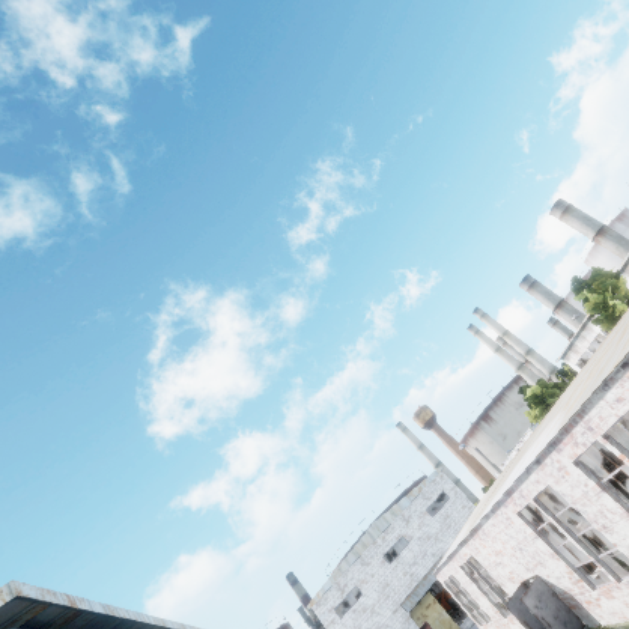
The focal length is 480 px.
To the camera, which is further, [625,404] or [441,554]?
[441,554]

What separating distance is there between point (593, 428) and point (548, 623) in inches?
444

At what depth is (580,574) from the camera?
16288 millimetres

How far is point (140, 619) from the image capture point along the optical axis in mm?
9028

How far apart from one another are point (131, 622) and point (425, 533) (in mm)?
49109

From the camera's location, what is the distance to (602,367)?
37.1 feet

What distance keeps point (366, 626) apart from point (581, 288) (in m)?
37.8

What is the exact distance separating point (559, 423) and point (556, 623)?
992cm

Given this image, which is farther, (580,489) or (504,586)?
(504,586)

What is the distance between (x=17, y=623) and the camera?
20.6 feet

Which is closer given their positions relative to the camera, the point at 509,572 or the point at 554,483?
the point at 554,483

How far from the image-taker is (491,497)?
23256 mm

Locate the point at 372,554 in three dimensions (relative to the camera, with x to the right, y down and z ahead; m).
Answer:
(6.42, 24.00, 51.51)

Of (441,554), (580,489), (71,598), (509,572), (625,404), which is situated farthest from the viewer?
(441,554)

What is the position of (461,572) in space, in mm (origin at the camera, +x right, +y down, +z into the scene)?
(8454, 14235, 27781)

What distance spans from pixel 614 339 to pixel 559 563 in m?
8.84

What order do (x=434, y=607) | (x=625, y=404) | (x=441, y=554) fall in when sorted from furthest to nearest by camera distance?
(x=441, y=554) → (x=434, y=607) → (x=625, y=404)

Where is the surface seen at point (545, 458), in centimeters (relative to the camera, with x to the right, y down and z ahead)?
(677, 410, 1369)

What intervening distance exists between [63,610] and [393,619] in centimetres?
4974

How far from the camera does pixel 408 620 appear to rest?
48202 millimetres

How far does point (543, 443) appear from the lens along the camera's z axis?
1395 centimetres

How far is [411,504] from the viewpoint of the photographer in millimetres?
53651

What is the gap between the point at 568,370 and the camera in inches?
2993
